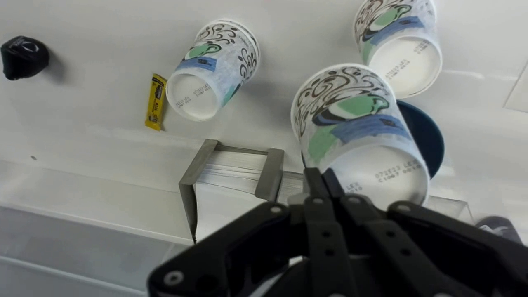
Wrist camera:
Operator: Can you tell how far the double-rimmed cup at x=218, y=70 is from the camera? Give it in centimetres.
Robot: About 31.9 centimetres from the camera.
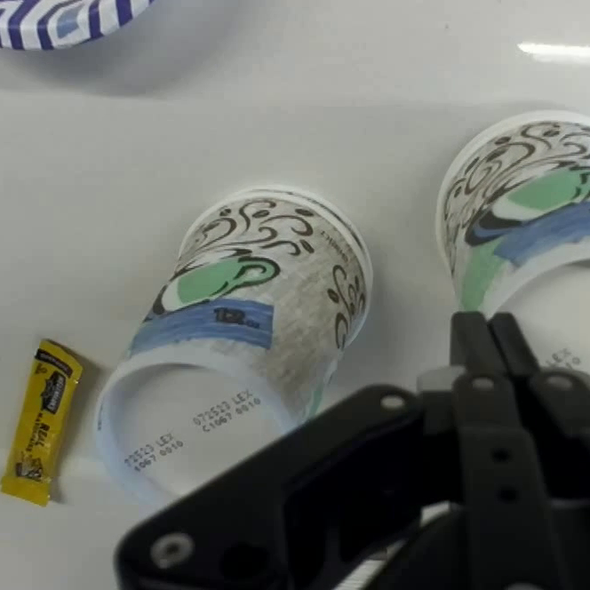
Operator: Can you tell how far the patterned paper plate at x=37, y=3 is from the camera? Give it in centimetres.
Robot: About 24.3 centimetres from the camera.
